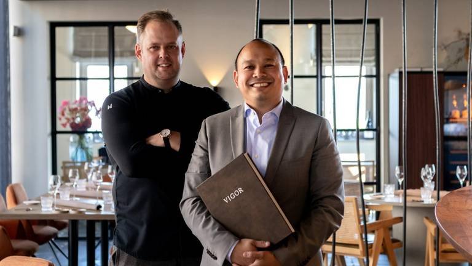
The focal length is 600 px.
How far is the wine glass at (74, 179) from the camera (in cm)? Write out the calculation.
Edge pixels: (73, 168), (73, 188)
Real size ≈ 20.5 cm
Size in pixels = 188 − 168 = 20 px
Distance from the camera = focal length × real size ÷ size in pixels = 600 × 20.5 ÷ 20 = 615.0 cm
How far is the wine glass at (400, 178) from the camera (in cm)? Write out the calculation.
Edge pixels: (399, 165), (400, 189)
Real size ≈ 25.7 cm
Size in pixels = √((400 − 399)² + (189 − 165)²) = 24 px
Distance from the camera = focal length × real size ÷ size in pixels = 600 × 25.7 ÷ 24 = 642.5 cm
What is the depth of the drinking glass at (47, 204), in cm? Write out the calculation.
Edge pixels: (47, 195), (47, 211)
Real size ≈ 13.1 cm
Size in pixels = 211 − 195 = 16 px
Distance from the camera = focal length × real size ÷ size in pixels = 600 × 13.1 ÷ 16 = 491.2 cm
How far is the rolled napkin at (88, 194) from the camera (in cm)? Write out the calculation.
Edge pixels: (70, 192), (102, 195)
Real size ≈ 31.9 cm
Size in pixels = √((102 − 70)² + (195 − 192)²) = 32 px
Distance from the camera = focal length × real size ÷ size in pixels = 600 × 31.9 ÷ 32 = 598.1 cm
